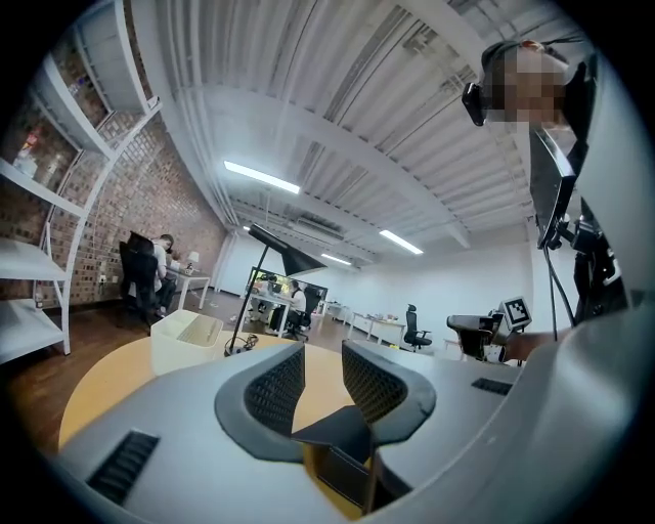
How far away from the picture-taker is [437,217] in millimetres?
2424

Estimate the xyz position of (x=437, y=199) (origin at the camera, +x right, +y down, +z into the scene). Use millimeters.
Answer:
(1923, -1063, 2319)

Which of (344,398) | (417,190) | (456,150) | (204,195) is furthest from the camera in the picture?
(204,195)

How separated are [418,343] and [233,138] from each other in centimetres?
528.5

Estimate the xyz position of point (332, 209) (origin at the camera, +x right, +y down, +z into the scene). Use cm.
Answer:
(7.6, -117.0, 354.2)

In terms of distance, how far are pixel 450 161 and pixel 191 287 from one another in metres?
6.291

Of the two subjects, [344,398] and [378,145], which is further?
[378,145]

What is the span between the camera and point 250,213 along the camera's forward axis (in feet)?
14.659

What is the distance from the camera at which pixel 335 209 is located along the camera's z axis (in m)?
3.560

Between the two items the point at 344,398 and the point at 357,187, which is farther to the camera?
the point at 357,187

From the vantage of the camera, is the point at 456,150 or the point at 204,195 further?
the point at 204,195

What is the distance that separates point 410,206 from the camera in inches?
109.12

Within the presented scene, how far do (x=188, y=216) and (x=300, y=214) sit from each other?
283.2 centimetres

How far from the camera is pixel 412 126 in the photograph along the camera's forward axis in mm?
1369

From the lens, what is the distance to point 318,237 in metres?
4.754

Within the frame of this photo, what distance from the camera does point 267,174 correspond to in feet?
6.259

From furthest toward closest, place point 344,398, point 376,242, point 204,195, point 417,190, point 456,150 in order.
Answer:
point 376,242, point 204,195, point 417,190, point 456,150, point 344,398

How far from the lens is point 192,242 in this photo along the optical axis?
308.9 cm

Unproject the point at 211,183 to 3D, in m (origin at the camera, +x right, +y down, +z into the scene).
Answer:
(-2.666, -1.712, 2.820)

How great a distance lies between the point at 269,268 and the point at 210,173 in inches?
163.84

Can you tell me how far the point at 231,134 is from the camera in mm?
1926

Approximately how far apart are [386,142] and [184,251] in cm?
443.8

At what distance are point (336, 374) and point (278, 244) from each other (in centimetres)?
55.0
